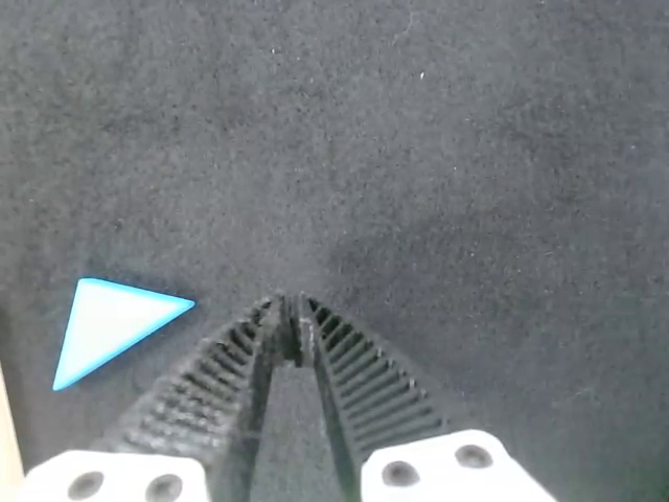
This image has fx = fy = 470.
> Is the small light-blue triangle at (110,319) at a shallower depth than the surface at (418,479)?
No.
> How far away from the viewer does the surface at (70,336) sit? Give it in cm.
14.0 cm.
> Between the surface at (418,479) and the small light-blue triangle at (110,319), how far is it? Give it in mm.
106 mm.
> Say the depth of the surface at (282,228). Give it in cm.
14.8 cm.
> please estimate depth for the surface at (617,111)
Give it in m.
0.147 m.
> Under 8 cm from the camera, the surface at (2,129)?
No.
